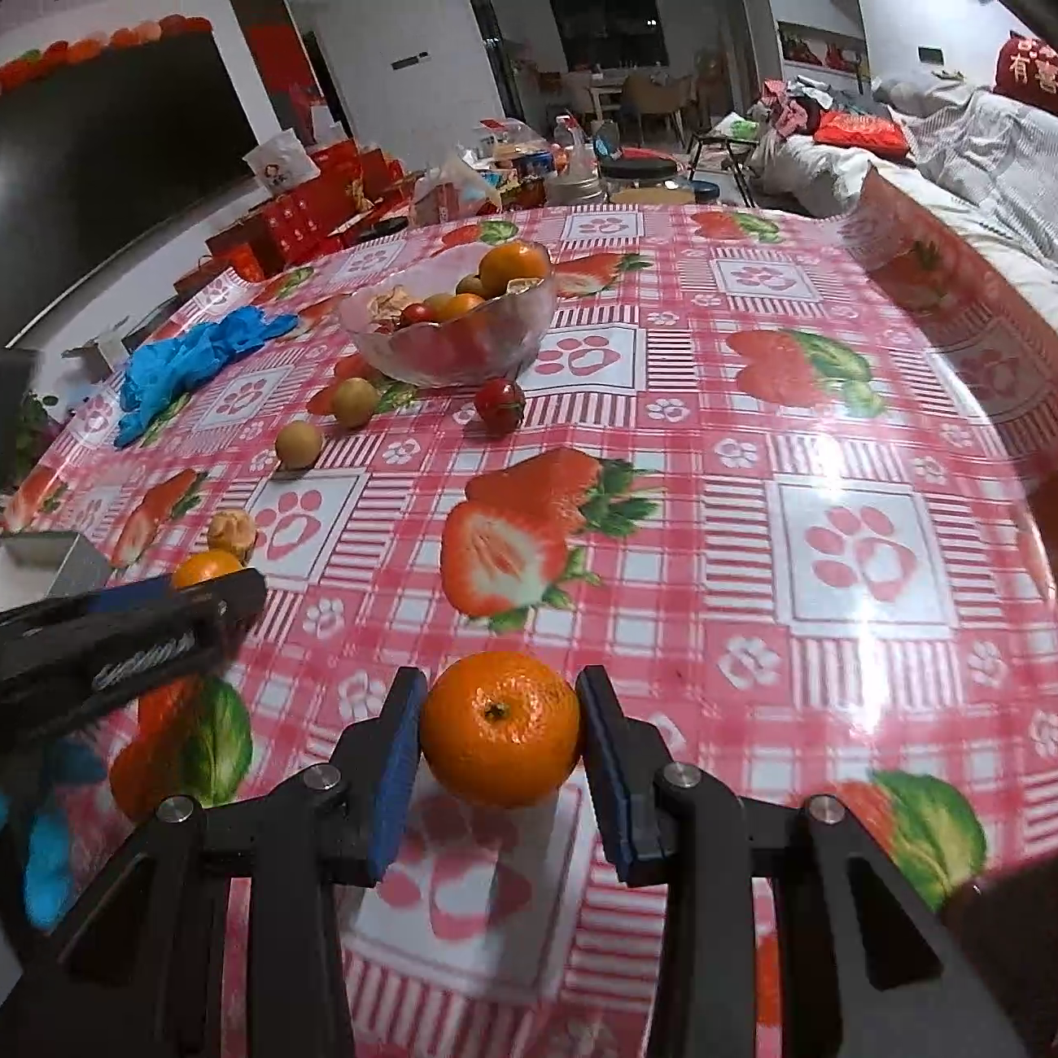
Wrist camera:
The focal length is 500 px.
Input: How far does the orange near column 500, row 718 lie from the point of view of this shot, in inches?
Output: Approximately 3.8 in.
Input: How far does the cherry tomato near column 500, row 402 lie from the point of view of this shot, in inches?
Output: Approximately 8.7 in.
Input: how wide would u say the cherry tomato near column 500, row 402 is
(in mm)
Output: Approximately 23 mm.
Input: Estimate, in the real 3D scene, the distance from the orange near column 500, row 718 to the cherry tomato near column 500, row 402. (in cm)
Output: Approximately 16.0 cm.
